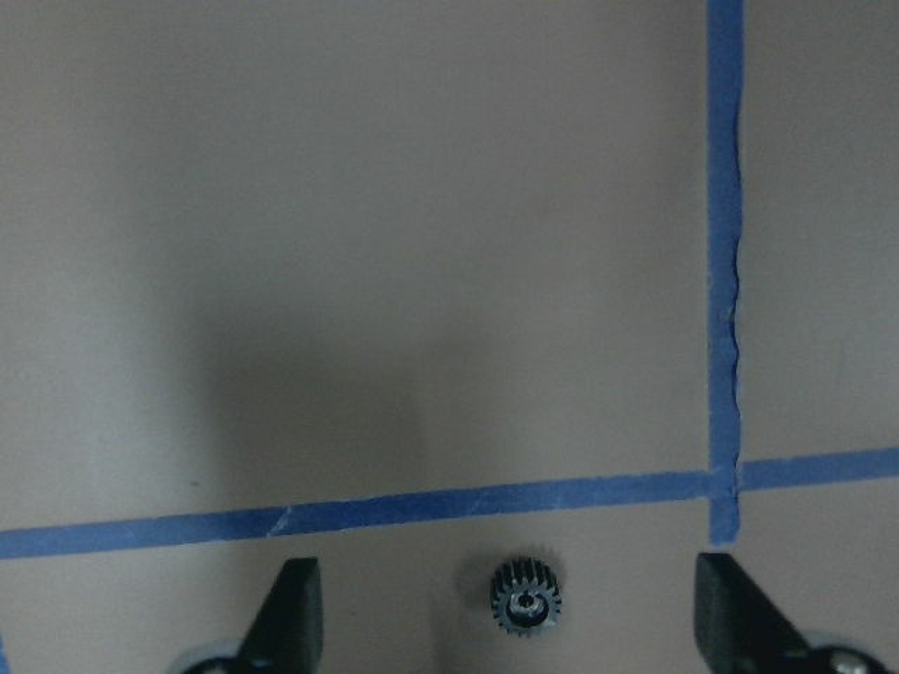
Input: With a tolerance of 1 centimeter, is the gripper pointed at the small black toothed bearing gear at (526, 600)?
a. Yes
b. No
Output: b
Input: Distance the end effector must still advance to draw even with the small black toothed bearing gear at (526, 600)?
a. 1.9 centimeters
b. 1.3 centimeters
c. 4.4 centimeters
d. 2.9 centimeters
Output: c
